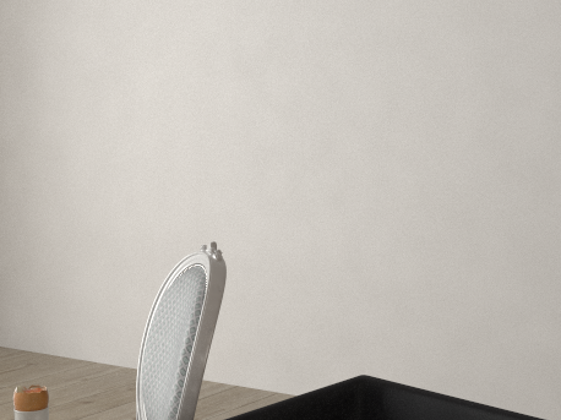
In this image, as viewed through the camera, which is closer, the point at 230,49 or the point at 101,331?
the point at 230,49

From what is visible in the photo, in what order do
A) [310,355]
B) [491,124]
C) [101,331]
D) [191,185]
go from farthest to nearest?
[101,331] > [191,185] > [310,355] > [491,124]

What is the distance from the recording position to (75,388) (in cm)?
431

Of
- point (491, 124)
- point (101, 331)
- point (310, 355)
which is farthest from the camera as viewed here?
point (101, 331)

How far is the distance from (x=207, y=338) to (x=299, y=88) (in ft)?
7.54

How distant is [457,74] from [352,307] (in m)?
0.94

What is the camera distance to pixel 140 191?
14.9 ft

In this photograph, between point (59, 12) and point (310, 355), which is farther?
point (59, 12)

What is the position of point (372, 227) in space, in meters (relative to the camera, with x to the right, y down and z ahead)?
(0.33, 0.06, 3.90)

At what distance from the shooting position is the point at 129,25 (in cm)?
450

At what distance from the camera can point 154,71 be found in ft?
14.6

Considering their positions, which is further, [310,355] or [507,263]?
[310,355]

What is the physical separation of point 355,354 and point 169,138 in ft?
3.87

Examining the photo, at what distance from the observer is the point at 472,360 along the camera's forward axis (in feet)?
12.2

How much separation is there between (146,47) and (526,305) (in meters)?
1.89

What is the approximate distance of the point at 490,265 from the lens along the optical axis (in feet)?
12.0

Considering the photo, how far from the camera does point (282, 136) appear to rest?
4.10m

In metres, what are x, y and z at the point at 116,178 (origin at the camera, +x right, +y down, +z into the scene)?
(-0.70, -0.14, 4.61)

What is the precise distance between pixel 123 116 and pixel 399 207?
4.48 feet

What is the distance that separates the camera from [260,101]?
4.15 meters

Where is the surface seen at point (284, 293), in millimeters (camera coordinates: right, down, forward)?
(16, 317, 4152)

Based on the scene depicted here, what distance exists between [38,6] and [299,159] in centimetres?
155

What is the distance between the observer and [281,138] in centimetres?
410
